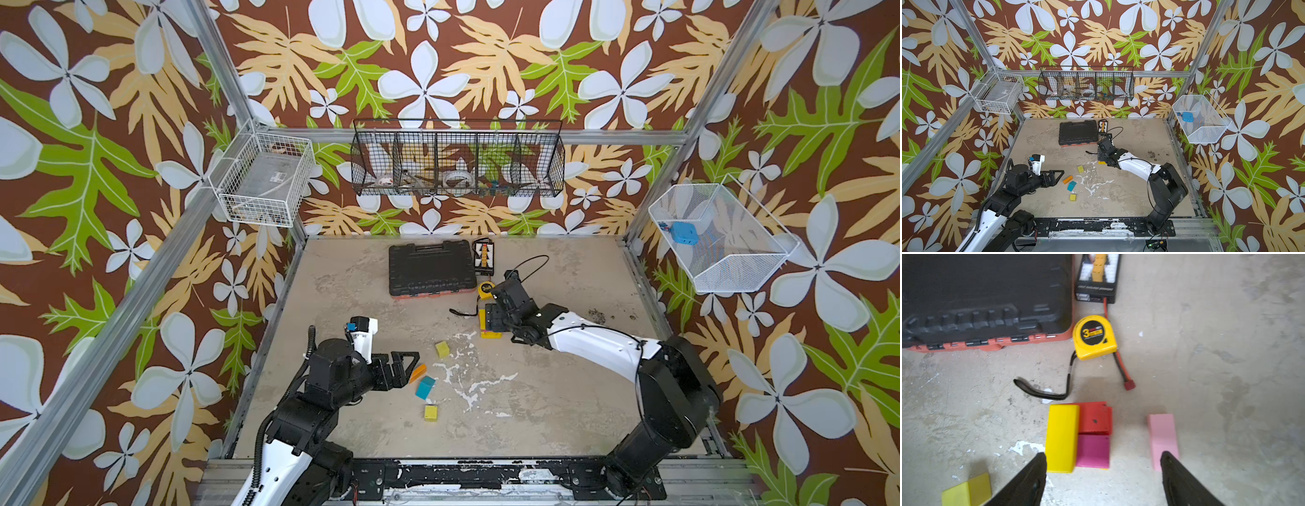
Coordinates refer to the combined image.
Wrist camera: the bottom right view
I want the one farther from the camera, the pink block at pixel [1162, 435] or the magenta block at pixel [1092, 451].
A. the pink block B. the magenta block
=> A.
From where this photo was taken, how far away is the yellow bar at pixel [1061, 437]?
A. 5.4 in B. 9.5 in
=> A.
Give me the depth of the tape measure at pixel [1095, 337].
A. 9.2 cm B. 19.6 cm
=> B.
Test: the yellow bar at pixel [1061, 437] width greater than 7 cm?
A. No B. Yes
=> A.
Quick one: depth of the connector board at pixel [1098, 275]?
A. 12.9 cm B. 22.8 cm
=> B.
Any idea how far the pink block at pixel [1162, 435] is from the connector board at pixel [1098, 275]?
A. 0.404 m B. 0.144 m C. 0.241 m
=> C.
